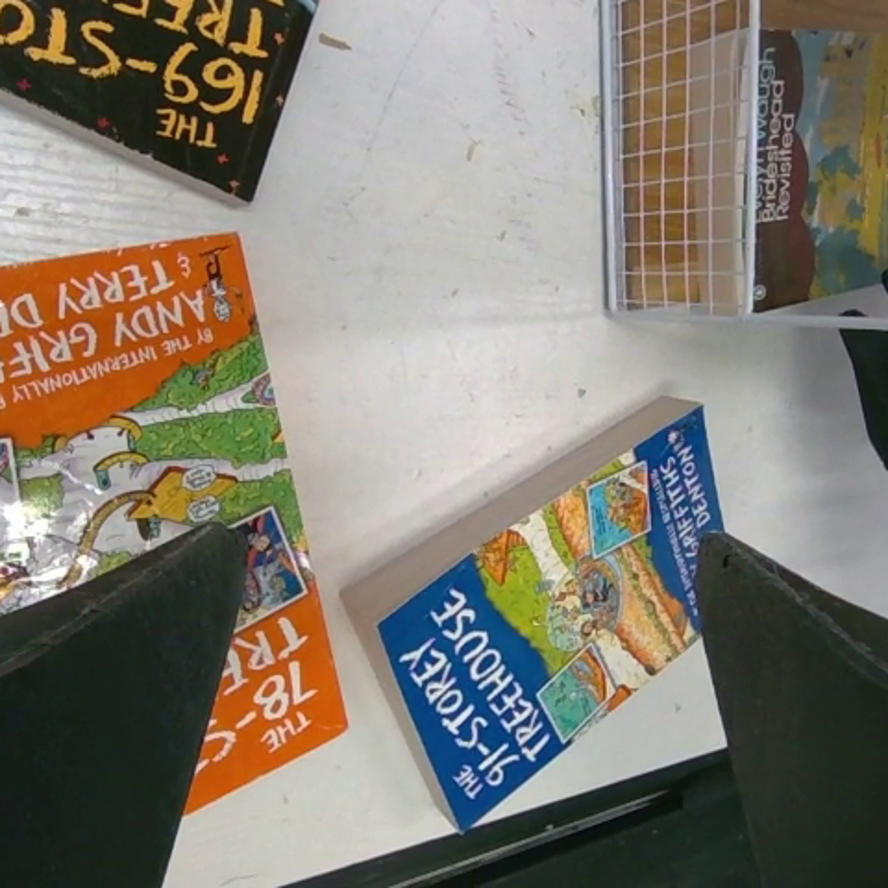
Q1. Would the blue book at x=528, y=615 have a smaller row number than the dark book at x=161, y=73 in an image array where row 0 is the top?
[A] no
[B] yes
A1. A

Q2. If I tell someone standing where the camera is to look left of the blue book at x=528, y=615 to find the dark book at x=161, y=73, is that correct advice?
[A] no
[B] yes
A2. B

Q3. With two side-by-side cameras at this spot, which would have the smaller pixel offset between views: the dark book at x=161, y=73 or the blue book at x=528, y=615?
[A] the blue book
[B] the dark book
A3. A

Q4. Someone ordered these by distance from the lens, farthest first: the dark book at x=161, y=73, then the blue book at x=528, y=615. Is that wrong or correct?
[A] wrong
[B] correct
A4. A

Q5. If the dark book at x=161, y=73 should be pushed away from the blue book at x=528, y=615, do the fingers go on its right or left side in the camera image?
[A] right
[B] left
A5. A

